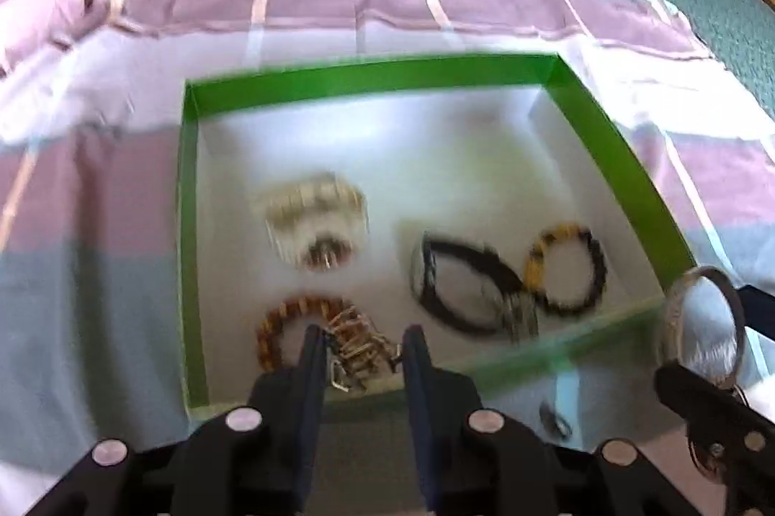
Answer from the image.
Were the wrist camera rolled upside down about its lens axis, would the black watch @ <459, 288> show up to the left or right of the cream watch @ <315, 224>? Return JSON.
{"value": "left"}

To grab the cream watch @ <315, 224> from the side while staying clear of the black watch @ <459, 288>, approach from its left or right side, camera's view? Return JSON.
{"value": "left"}

